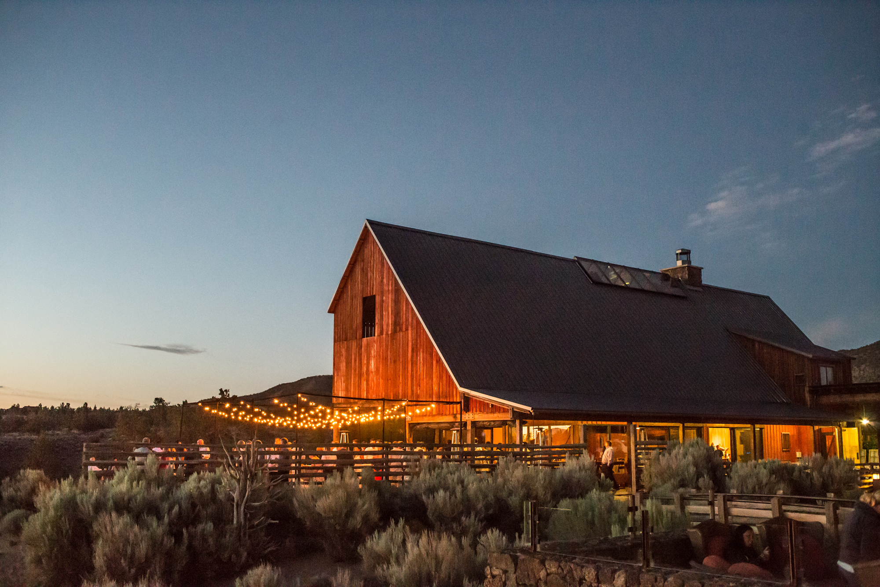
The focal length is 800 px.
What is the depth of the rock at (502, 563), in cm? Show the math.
Edges: (489, 563), (514, 563)
Real size ≈ 29.6 cm
Size in pixels = 514 - 489 = 25 px
Distance = focal length × real size / size in pixels = 800 × 29.6 / 25 = 947.2 cm
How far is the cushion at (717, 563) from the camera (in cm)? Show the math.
Edges: (703, 558), (728, 568)
Real size ≈ 29.2 cm
Size in pixels = √((728 - 703)² + (568 - 558)²) = 27 px
Distance = focal length × real size / size in pixels = 800 × 29.2 / 27 = 865.2 cm
